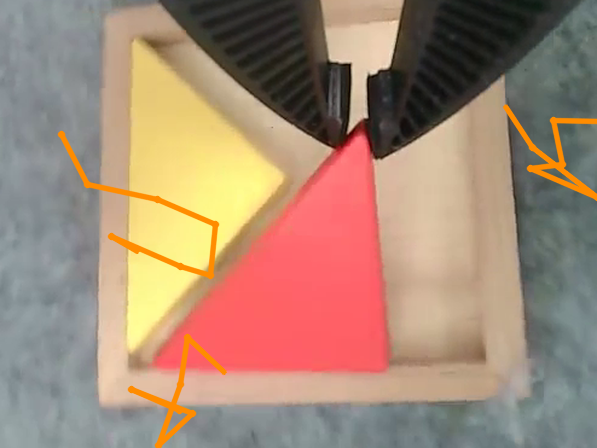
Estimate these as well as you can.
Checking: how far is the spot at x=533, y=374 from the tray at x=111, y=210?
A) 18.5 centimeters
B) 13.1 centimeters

B

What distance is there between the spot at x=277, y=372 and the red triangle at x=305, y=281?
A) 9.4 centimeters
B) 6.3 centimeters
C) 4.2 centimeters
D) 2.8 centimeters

D

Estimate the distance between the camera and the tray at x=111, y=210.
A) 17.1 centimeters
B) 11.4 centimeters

A

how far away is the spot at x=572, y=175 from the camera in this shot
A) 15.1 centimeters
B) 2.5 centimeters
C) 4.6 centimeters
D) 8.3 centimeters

A

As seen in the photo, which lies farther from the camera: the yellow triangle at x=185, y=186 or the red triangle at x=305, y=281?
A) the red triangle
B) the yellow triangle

B

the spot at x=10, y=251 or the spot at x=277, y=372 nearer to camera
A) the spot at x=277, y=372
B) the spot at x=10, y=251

A

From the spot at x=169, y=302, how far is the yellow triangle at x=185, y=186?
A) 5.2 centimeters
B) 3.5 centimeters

B

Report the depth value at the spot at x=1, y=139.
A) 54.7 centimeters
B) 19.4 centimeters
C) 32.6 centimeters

B

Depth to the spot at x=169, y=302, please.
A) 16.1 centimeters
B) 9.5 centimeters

A

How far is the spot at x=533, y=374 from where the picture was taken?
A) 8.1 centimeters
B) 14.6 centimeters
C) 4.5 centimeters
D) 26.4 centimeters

B

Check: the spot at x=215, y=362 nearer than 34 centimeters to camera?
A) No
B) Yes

B

